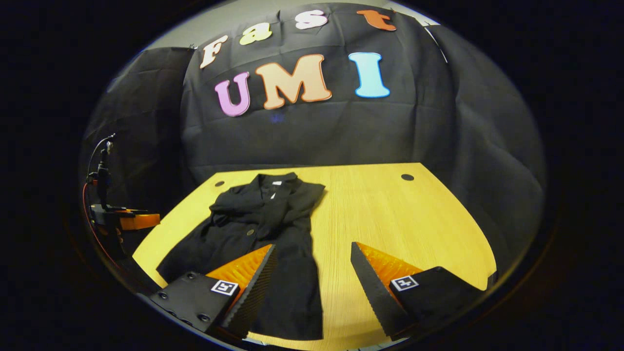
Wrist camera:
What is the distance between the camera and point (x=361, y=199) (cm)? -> Estimated at 45.9 centimetres.
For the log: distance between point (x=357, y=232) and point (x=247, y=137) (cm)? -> Just about 86.7 centimetres.
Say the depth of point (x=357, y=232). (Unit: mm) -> About 333 millimetres from the camera.
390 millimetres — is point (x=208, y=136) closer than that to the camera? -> nope
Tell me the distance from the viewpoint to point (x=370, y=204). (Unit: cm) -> Its depth is about 42.6 centimetres.
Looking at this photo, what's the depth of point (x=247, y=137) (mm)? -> It's about 877 millimetres away.
